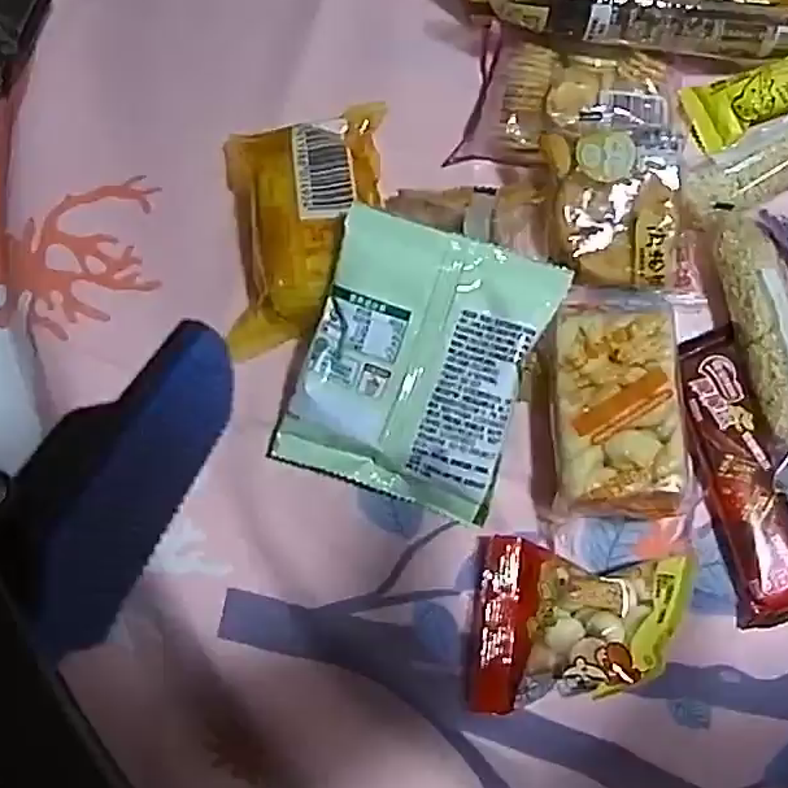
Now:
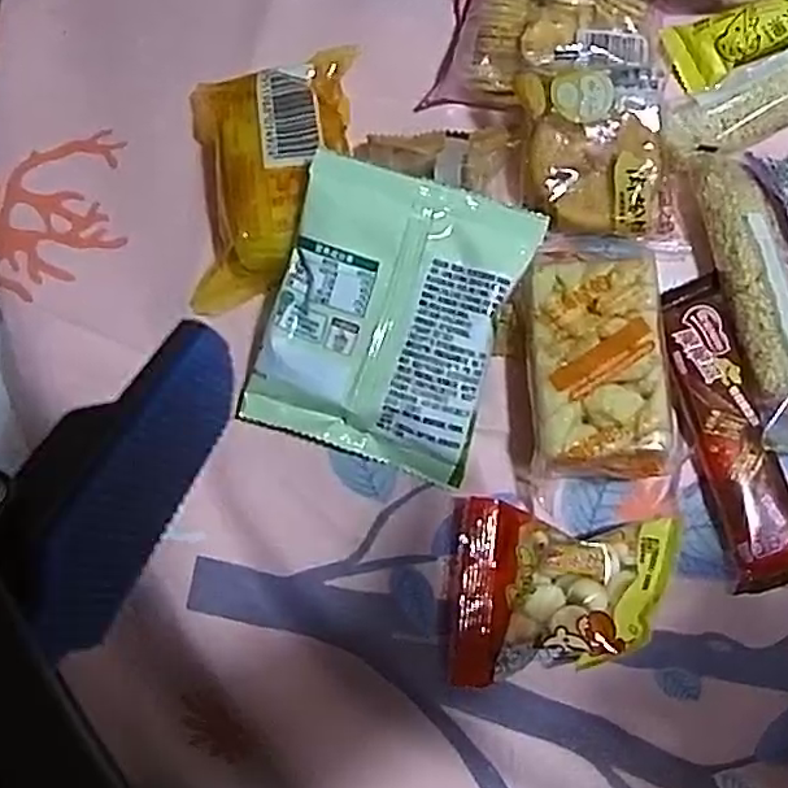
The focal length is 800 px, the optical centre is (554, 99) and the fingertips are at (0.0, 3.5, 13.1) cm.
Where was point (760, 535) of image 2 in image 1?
[770, 573]
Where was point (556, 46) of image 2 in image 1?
[580, 107]
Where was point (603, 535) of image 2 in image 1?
[620, 571]
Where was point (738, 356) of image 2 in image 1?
[750, 403]
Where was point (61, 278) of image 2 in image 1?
[96, 318]
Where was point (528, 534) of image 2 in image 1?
[549, 570]
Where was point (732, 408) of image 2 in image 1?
[745, 452]
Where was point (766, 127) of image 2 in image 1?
[780, 186]
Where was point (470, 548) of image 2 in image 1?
[493, 583]
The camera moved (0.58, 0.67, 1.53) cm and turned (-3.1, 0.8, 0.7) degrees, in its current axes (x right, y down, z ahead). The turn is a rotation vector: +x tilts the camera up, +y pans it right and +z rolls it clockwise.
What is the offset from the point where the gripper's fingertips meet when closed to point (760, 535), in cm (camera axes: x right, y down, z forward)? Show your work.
Match in image 1: (770, 573)
Lens distortion: too large to triangulate
Depth by eye ≈ 24.8 cm
Right of the camera ≈ 7.3 cm
Down from the camera ≈ 15.6 cm
From the fingertips = (right, down, depth) - fingertips = (7.3, 15.6, 24.8) - (0.0, 3.5, 13.1) = (7.3, 12.1, 11.7) cm
Between the fingers? no
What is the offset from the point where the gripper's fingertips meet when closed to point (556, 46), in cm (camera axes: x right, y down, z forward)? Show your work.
Match in image 1: (580, 107)
Lens distortion: small
Corrected for the turn = (580, 107) rotated by (3.1, -0.8, -0.7) degrees = (569, 63)
Parallax in y = 63 - 46 = 17 px
Pixels from centre = 63 - 99 = -36 px
Depth = (focal length · move down - pixels from centre · move ahead) / parallax = (800 · 0.67 - (-36) · 1.53) / 17 = (536 - (-55.08)) / 17 = 591.08 / 17 = 34.8 cm
Right of the camera = (x - centre x) · depth / focal length = (556 - 554) · 34.8 / 800 = 0.1 cm
Down from the camera = (y - centre y) · depth / focal length = (46 - 99) · 34.8 / 800 = -2.3 cm
From the fingertips = (right, down, depth) - fingertips = (0.1, -2.3, 34.8) - (0.0, 3.5, 13.1) = (0.1, -5.8, 21.7) cm
Between the fingers? no
